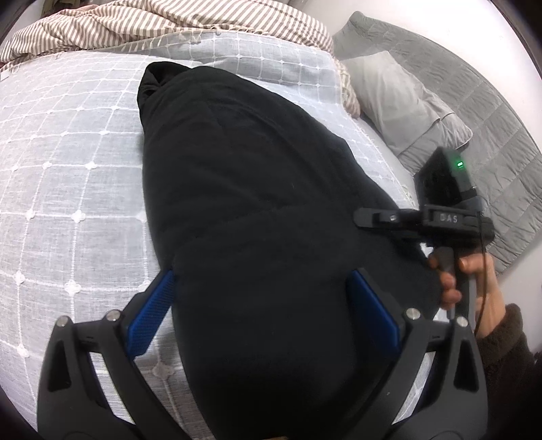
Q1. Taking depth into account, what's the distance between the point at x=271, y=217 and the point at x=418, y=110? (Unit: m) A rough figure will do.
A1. roughly 0.89 meters

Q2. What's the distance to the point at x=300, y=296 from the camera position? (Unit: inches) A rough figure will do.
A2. roughly 5 inches

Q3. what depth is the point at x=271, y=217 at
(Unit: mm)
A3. roughly 143 millimeters

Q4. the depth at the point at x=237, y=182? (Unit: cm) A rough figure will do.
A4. roughly 15 centimeters

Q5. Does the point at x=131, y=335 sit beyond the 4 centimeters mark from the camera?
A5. yes

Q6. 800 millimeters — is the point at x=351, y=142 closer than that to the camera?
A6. yes

